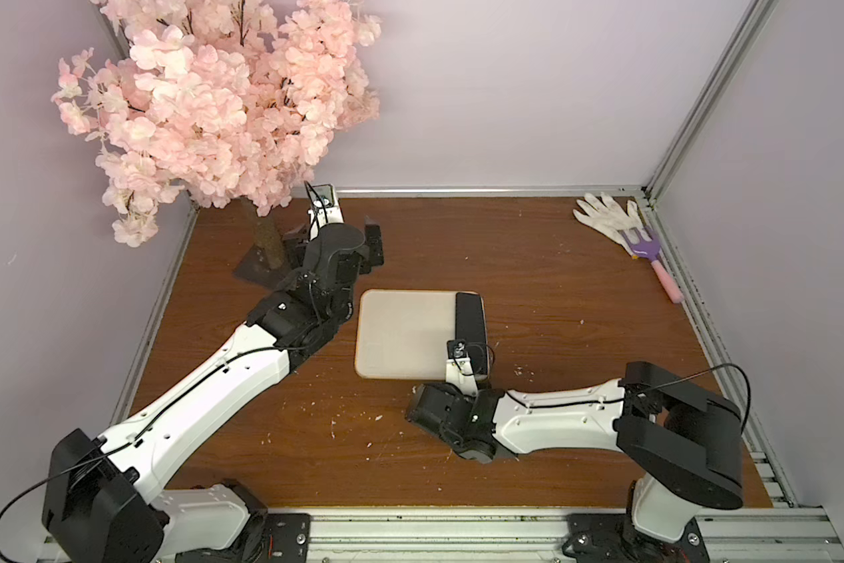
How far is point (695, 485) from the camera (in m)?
0.445
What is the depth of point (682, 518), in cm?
56.4
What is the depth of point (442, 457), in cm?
83.0
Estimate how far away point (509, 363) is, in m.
0.941
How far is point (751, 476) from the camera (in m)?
0.816
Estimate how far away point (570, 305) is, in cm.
102.8
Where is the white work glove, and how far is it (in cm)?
(603, 216), 117.9 cm
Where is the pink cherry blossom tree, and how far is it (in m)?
(213, 76), 0.558 m
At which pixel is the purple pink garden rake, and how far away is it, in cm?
(648, 247), 111.1 cm
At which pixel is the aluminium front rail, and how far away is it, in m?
(346, 539), 0.767 m
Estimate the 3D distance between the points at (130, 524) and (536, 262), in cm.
90.2
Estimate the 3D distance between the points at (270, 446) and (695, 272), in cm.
100.2
